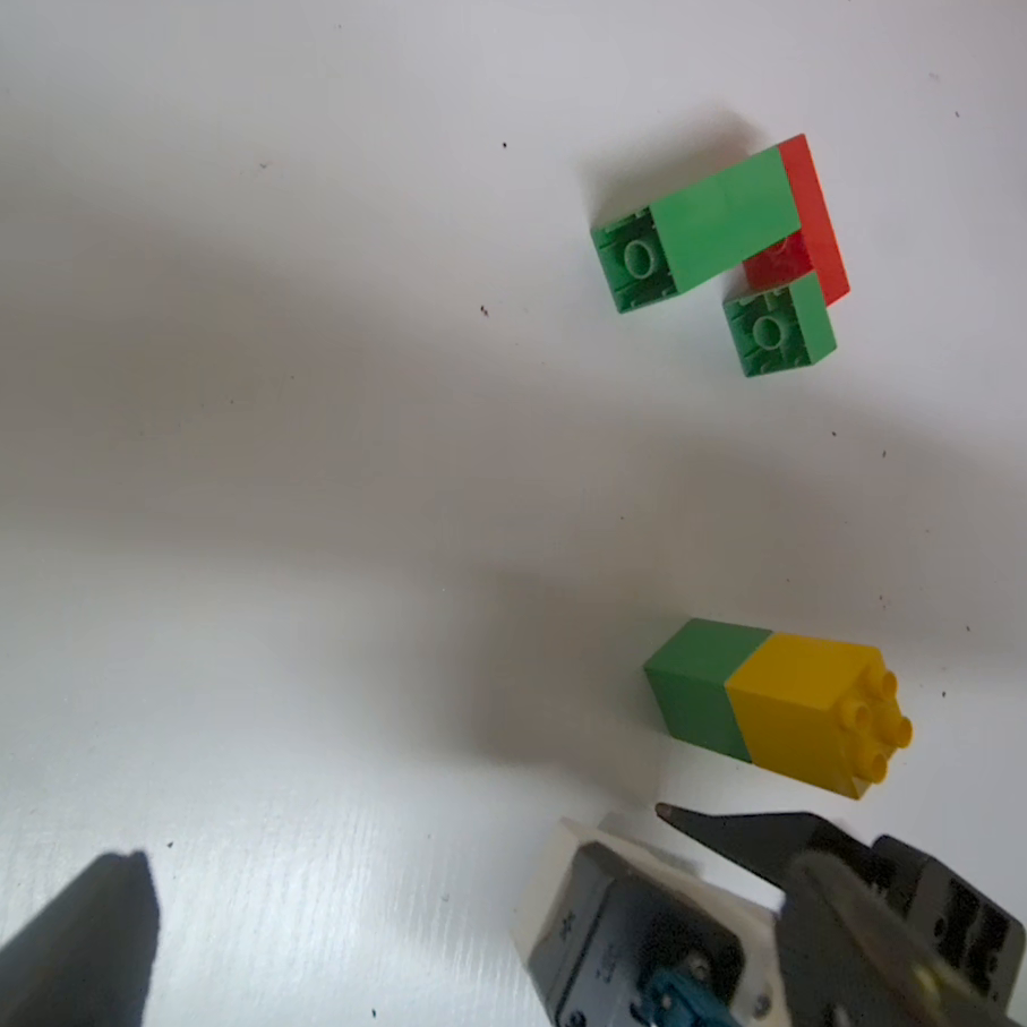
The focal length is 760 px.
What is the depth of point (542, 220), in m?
0.27
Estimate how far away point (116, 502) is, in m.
0.19
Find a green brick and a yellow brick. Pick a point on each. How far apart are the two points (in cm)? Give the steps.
Green brick: at (693, 668), depth ≈ 26.7 cm
Yellow brick: at (822, 719), depth ≈ 22.5 cm
Offset across the image ≈ 2.7 cm
Depth offset = 26.7 - 22.5 = 4.2 cm
Total distance = sqrt(offset across the image^2 + depth offset^2) = sqrt(2.7^2 + 4.2^2) = 5.0 cm
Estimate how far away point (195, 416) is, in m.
0.20
